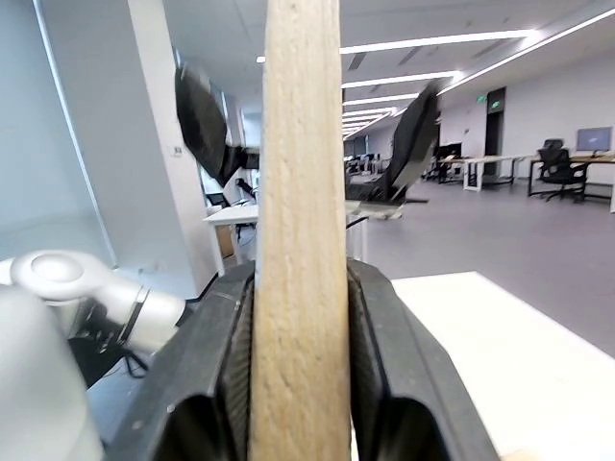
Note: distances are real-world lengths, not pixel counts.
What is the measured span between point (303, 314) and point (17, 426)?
36.0cm

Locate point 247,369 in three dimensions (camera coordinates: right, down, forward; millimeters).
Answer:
(-13, 28, 67)

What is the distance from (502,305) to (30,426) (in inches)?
29.77

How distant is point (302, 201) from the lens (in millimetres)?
76

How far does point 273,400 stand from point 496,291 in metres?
0.745

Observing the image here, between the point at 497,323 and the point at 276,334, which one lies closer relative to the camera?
the point at 276,334

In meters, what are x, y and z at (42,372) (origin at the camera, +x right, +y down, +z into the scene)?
(-0.267, 0.127, 0.293)

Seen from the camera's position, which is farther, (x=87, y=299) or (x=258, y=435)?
(x=87, y=299)

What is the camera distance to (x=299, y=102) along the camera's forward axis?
8.1 cm

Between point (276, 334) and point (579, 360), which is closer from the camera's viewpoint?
point (276, 334)

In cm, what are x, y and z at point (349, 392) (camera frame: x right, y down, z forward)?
(1.0, 3.4, 6.8)

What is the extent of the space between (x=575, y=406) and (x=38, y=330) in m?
0.642

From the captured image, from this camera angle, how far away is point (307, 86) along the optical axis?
0.265ft

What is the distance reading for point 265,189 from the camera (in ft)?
0.252

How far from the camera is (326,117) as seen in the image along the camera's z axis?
81 mm

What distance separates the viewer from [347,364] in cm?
6.9

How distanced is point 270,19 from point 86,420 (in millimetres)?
432

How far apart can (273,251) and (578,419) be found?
0.504 metres

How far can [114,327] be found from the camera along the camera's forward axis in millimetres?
340

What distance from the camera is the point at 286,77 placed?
0.081 metres

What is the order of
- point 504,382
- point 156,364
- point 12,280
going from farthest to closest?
point 504,382 → point 12,280 → point 156,364

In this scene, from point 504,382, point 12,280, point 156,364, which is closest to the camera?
point 156,364

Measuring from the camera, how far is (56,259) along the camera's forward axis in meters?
0.326
